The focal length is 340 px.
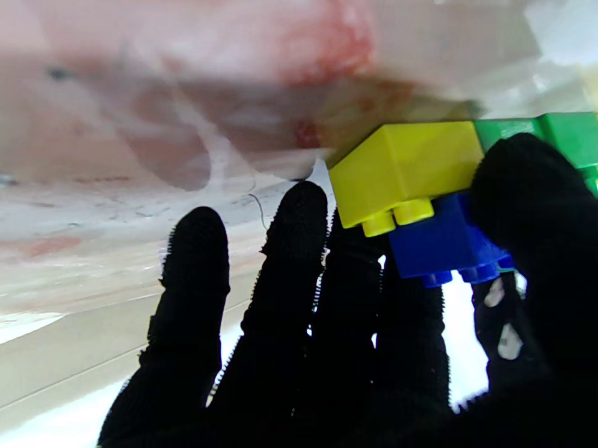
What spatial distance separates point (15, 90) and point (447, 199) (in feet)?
0.27

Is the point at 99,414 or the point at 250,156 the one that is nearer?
the point at 250,156

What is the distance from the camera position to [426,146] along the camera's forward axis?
84 millimetres

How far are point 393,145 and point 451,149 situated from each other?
18 millimetres

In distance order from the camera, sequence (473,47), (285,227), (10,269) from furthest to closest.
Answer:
(10,269) > (285,227) > (473,47)

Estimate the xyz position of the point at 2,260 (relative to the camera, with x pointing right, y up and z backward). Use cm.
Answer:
(-10.0, -1.2, -12.2)

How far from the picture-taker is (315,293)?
10.8 centimetres

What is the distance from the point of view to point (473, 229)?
0.262 feet

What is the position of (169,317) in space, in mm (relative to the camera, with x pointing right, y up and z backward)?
(-39, -29, -107)

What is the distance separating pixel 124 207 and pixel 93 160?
3.2 cm

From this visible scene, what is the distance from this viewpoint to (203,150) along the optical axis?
0.07 meters

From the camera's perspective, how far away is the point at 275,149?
0.270 ft

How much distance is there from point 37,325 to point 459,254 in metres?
0.45

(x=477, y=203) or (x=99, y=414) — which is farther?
(x=99, y=414)

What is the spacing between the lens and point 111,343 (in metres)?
0.41

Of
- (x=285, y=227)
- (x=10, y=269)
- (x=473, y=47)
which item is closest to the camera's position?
(x=473, y=47)

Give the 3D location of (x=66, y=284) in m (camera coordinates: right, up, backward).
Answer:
(-0.131, -0.034, -0.202)

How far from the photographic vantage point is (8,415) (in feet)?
1.17

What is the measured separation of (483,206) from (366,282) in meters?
0.05

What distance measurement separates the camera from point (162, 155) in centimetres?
7.3

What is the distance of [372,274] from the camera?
11.1 cm

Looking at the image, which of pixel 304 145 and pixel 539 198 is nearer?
pixel 539 198
